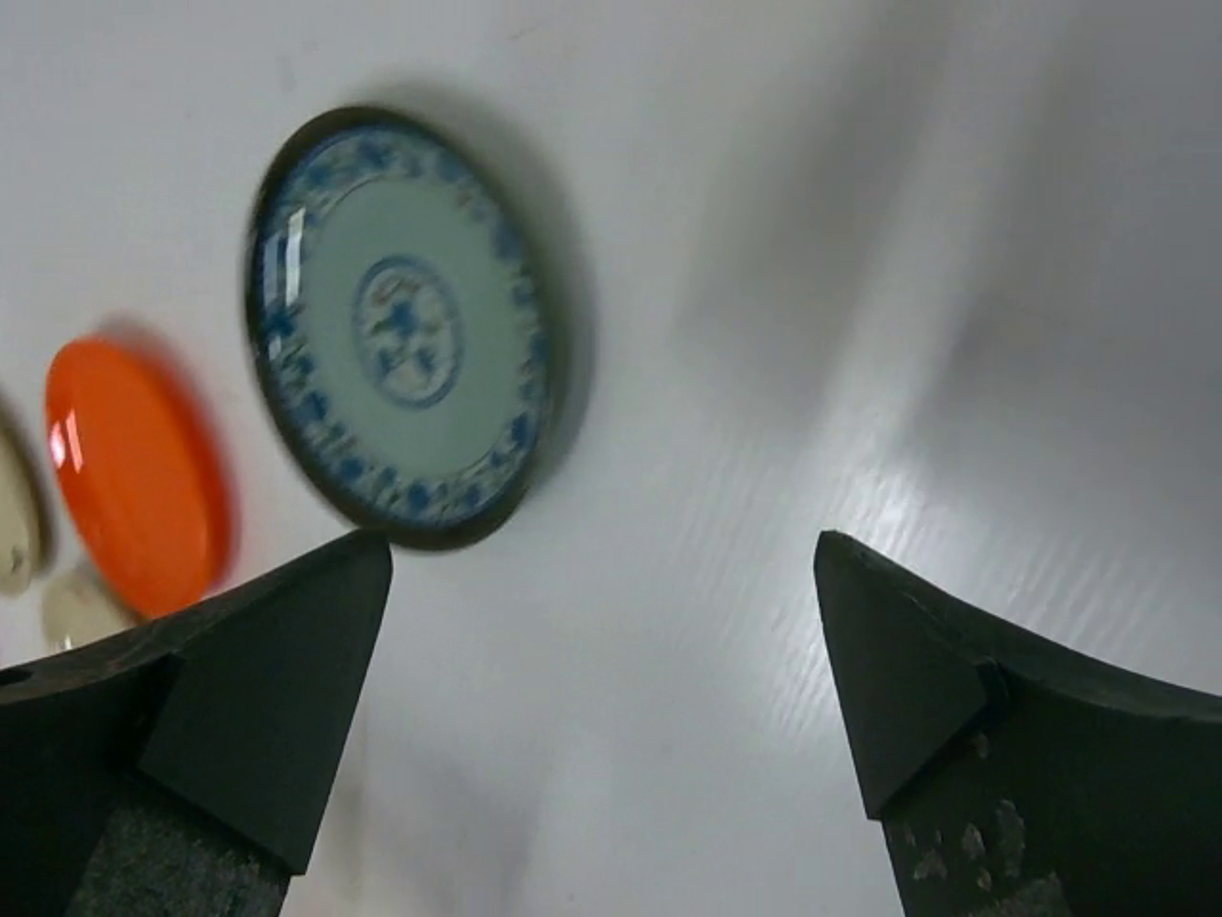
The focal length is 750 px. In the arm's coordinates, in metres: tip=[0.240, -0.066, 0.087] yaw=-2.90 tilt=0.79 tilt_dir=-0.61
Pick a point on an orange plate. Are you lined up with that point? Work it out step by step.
Orange plate: pixel (134, 457)
Where the gripper would land if lowered straight down: (759, 454)
Error right in the picture ≈ -0.343 m
Error up in the picture ≈ -0.056 m
Picture right, in the arm's axes = (cos(yaw), sin(yaw)) = (cos(-2.90), sin(-2.90)) = (-0.971, -0.239)
Picture up, in the arm's axes = (-sin(yaw), cos(yaw)) = (0.239, -0.971)
Move = error right · picture right + error up · picture up = -0.343 · (-0.971, -0.239) + (-0.056) · (0.239, -0.971) = (0.320, 0.136) m
New position = tip + move = (0.240, -0.066) + (0.320, 0.136) = (0.560, 0.070) m
Length of the move = √(0.320² + 0.136²) = 0.348 m
Lined up (within 0.02 m)? 0.348 ≥ 0.02, so no
